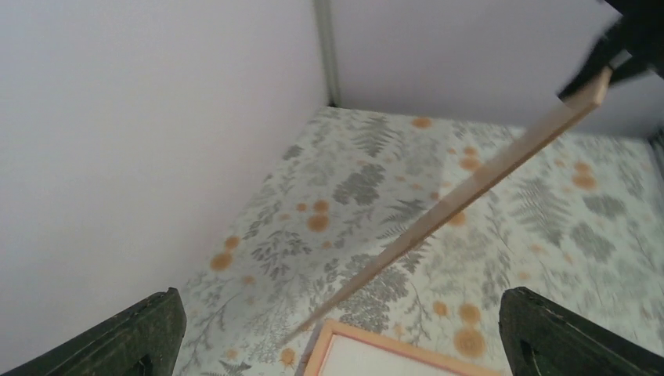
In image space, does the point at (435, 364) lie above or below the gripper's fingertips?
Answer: Below
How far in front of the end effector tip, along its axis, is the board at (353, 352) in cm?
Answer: Around 23.9 cm
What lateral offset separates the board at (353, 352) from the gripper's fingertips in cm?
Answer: 2.1 cm to the right
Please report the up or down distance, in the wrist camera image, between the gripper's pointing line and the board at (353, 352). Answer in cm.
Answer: 31.1 cm down
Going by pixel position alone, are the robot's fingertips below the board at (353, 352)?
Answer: No
